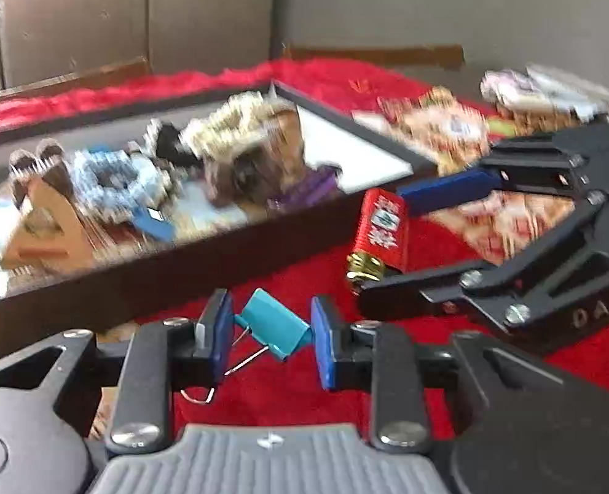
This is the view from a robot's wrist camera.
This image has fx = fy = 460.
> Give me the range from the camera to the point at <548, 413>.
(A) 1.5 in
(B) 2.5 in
(B)
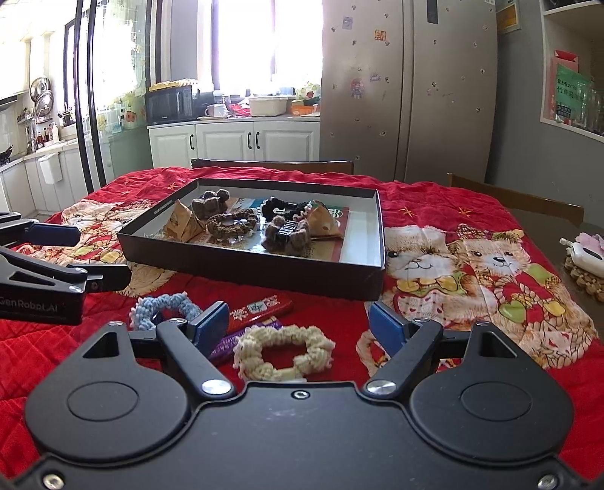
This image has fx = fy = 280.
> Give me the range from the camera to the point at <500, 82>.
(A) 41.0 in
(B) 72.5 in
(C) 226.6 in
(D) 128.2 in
(A)
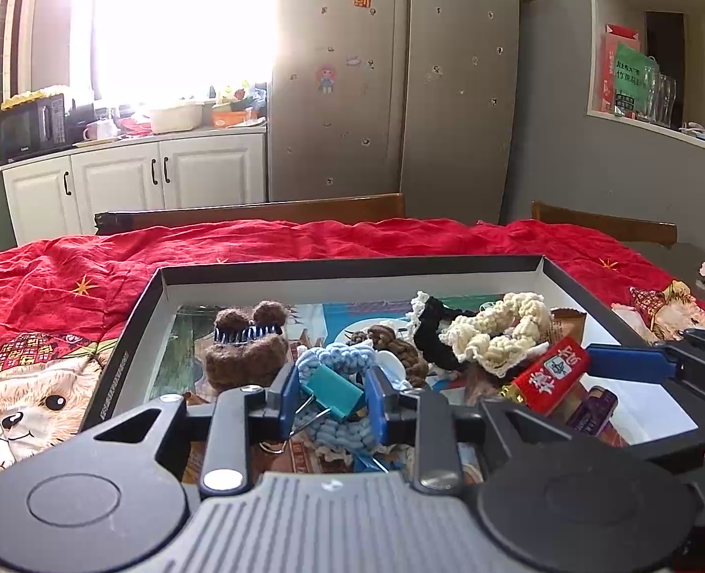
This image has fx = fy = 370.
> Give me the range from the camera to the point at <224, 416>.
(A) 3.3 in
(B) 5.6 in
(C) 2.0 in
(A)
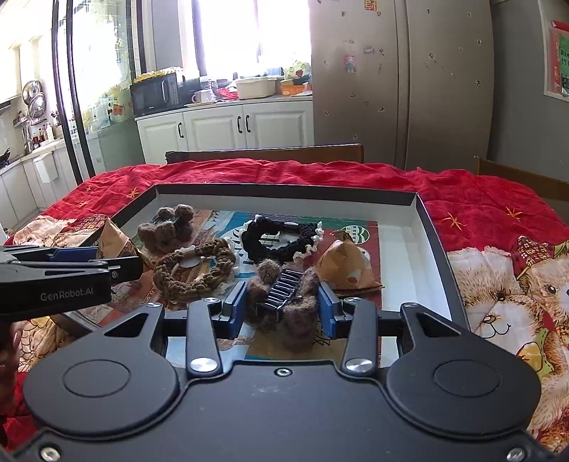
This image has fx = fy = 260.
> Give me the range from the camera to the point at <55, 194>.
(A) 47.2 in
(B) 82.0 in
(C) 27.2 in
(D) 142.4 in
(B)
